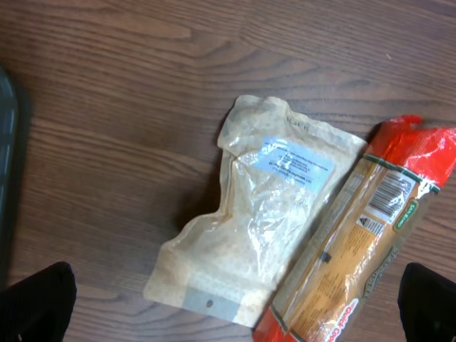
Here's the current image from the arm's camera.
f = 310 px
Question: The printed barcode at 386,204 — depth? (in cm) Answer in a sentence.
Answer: The printed barcode at 386,204 is at a depth of 27.1 cm.

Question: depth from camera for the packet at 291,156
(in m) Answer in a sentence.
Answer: From where the picture was taken, the packet at 291,156 is about 0.286 m away.

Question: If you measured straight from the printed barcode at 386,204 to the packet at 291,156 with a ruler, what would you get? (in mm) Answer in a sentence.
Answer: The straight-line distance between the printed barcode at 386,204 and the packet at 291,156 is 93 mm.

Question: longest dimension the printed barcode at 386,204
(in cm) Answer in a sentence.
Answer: Lengthwise, the printed barcode at 386,204 comes in at around 4.2 cm.

